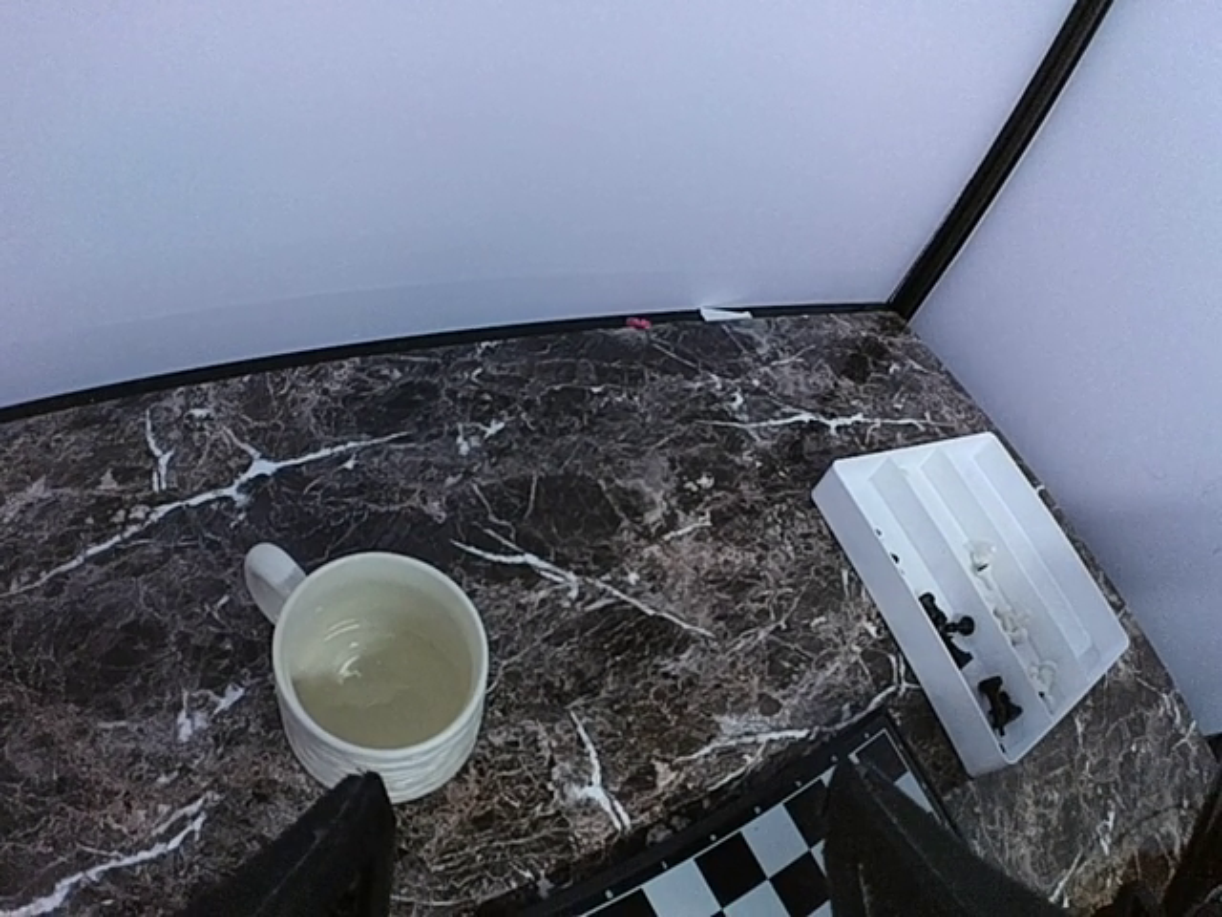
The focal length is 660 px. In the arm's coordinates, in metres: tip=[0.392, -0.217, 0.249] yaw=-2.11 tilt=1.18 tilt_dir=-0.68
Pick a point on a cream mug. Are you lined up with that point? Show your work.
Cream mug: at (379, 644)
Spot straight below the gripper: (458, 898)
Gap right in the image ≈ -0.052 m
Gap up in the image ≈ 0.117 m
Image right, in the arm's axes = (cos(yaw), sin(yaw)) = (cos(-2.11), sin(-2.11)) = (-0.513, -0.858)
Image up, in the arm's axes = (-sin(yaw), cos(yaw)) = (0.858, -0.513)
Move = gap right × image right + gap up × image up = -0.052 × (-0.513, -0.858) + 0.117 × (0.858, -0.513) = (0.127, -0.015) m
Goal = tip + move = (0.392, -0.217) + (0.127, -0.015) = (0.519, -0.232) m
Length of the move = √(0.127² + (-0.015)²) = 0.128 m
Lined up (within 0.02 m)? 0.128 ≥ 0.02, so no
